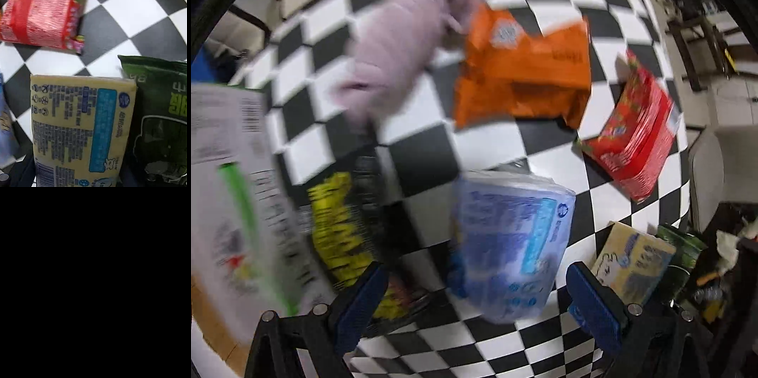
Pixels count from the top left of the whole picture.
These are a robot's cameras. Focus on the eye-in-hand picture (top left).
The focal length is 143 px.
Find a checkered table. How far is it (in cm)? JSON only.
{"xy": [124, 30], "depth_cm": 10.0}
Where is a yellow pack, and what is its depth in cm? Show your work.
Pixel: (80, 135)
Edges: (32, 136), (126, 142)
Span in pixels = √((126 - 32)² + (142 - 136)²) = 94 px
Physical span ≈ 6.2 cm
Distance from the camera = focal length × physical span / span in pixels = 143 × 6.2 / 94 = 9.4 cm
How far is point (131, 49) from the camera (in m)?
0.104
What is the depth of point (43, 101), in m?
0.086
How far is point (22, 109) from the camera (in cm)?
14.3
